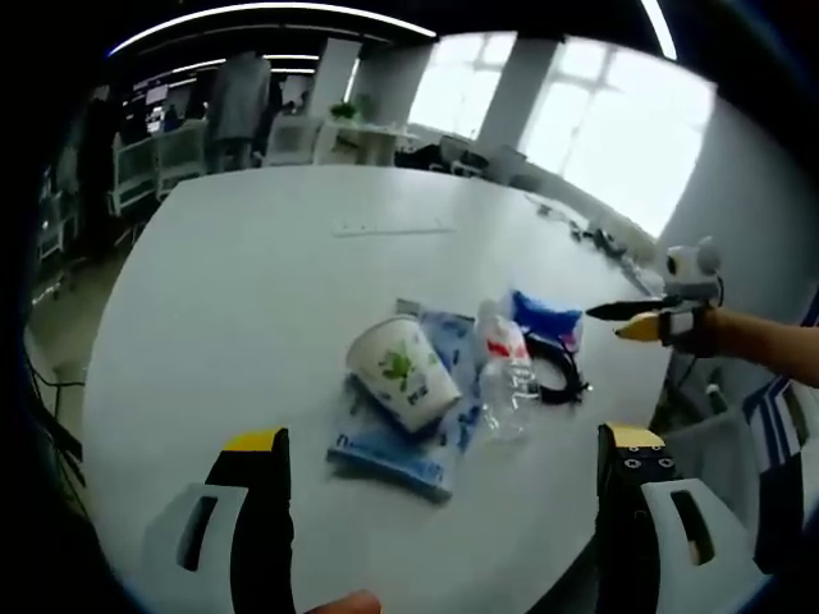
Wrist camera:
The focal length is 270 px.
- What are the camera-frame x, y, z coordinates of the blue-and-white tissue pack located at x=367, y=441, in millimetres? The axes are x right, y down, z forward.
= (-55, 103, 200)
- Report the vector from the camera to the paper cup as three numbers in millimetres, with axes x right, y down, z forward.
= (-32, 33, 201)
